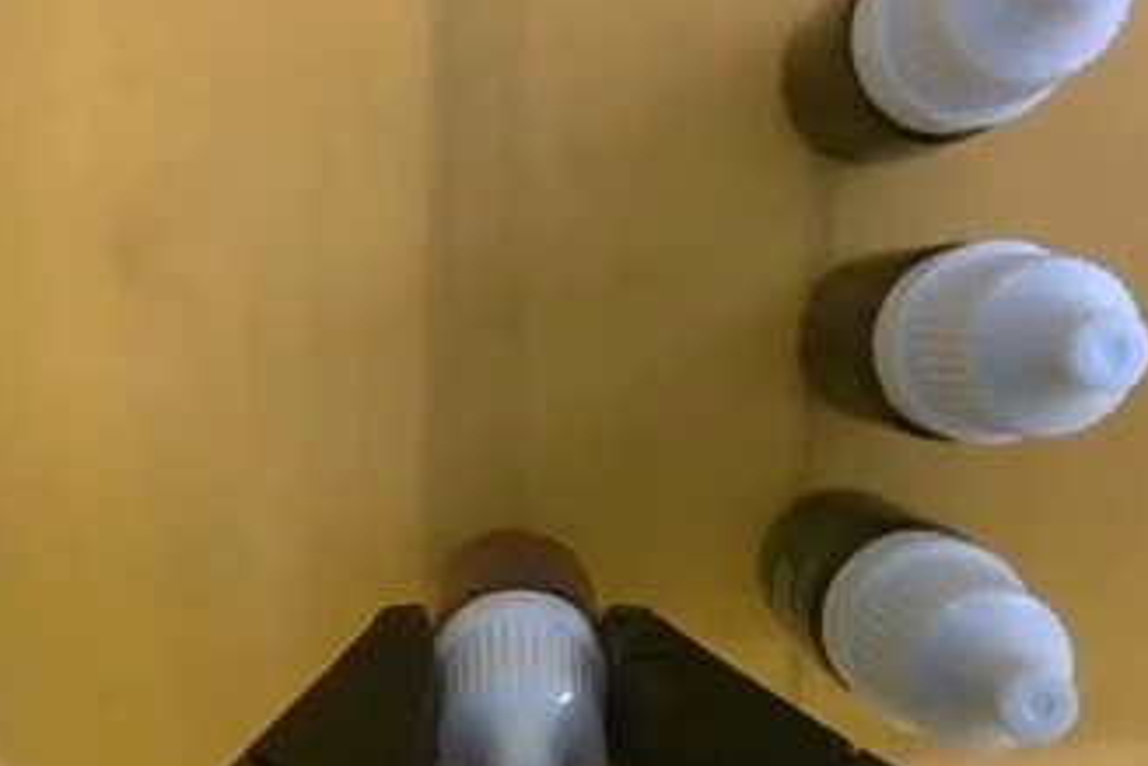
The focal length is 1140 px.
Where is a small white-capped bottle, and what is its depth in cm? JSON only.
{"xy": [897, 599], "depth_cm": 10.1}
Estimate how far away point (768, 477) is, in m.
0.136
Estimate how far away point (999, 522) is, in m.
0.135
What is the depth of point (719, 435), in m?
0.135
